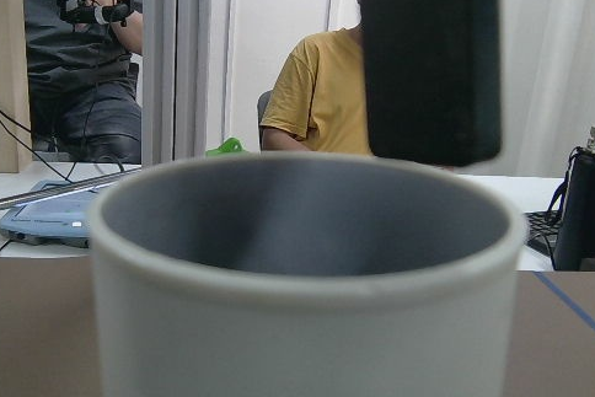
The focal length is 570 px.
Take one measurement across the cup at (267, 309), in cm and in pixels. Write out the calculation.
Actual size ≈ 7.8 cm
Opposite edges: (96, 309), (512, 309)
Size in pixels = 512 − 96 = 416 px
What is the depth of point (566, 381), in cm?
44.8
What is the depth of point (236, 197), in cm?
15.2
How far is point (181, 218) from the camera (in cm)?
14.5
